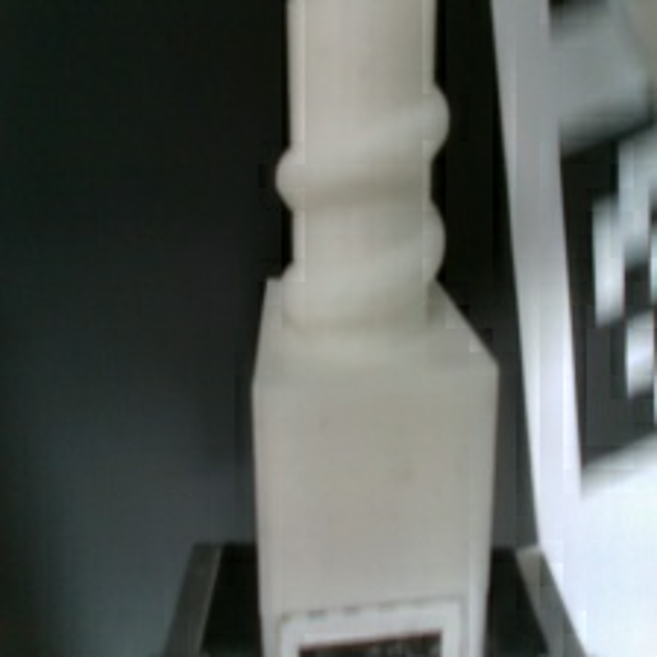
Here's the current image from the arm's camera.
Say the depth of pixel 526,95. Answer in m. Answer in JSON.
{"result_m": 0.090}
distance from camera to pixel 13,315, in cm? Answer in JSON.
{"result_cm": 8.8}
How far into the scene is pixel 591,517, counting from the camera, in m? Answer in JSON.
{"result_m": 0.107}
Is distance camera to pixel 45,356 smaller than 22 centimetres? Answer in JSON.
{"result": true}
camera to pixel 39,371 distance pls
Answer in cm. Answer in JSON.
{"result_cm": 9.1}
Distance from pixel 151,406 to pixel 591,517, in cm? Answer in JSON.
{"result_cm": 9.8}
